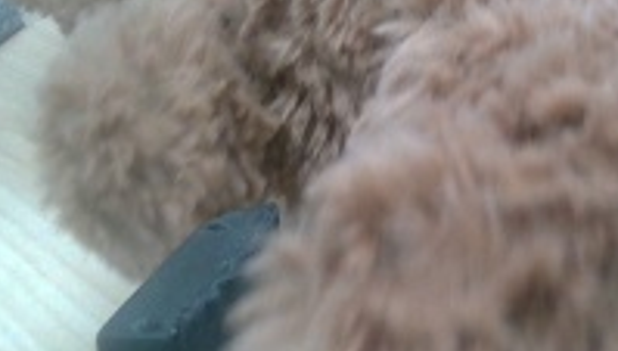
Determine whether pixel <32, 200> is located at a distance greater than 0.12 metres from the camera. yes
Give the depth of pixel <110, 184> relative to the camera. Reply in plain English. 0.107 metres from the camera.
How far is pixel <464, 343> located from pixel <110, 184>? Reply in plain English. Roughly 0.065 metres.
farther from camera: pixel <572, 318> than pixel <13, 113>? no
